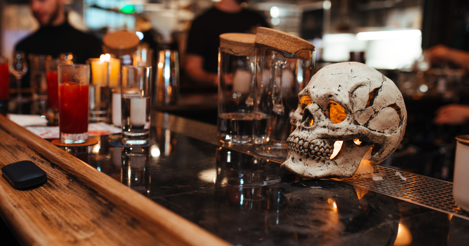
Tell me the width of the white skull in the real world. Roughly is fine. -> 16 centimeters.
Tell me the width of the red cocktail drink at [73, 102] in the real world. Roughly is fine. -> 5 centimeters.
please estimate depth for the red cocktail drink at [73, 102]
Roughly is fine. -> 102 centimeters.
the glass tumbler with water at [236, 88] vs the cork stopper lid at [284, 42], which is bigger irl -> The glass tumbler with water.
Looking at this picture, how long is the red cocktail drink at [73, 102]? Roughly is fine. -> 14 centimeters.
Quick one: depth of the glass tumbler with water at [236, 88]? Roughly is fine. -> 108 centimeters.
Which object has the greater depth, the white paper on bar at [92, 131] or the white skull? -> The white paper on bar.
